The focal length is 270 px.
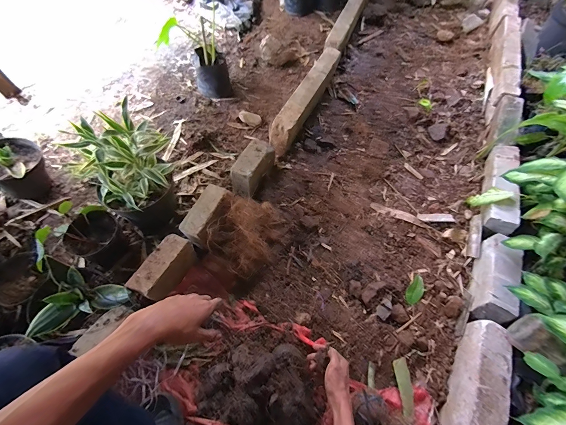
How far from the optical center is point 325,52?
1.239m

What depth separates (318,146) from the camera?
1.124 metres

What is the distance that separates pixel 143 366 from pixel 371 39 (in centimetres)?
175.9

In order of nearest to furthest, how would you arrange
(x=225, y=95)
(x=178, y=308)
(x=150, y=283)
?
(x=178, y=308)
(x=150, y=283)
(x=225, y=95)

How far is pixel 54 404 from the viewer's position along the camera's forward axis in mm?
282

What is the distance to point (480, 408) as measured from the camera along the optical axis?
0.594m

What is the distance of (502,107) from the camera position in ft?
3.604

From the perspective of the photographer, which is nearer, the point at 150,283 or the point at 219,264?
the point at 150,283

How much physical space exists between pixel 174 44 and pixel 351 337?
1532mm

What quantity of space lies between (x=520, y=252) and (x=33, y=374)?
107.9 centimetres

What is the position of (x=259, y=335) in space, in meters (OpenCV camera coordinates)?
(-0.066, 0.338, 0.757)

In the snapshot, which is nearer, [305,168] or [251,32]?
[305,168]

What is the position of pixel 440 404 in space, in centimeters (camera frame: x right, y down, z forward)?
(39.9, 48.6, 69.7)

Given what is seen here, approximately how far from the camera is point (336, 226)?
0.969 m

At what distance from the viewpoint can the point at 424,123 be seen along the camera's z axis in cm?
120.4

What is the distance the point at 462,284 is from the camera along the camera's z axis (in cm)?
82.3

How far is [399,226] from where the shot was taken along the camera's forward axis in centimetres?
96.8

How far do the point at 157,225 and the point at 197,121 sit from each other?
1.634 ft

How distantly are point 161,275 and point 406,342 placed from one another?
694 millimetres

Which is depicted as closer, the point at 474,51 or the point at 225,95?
the point at 225,95

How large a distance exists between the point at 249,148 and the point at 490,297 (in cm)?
81.8

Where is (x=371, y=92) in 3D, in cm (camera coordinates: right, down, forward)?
(42.1, -56.8, 130.0)

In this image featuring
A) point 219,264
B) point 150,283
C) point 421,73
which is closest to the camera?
point 150,283
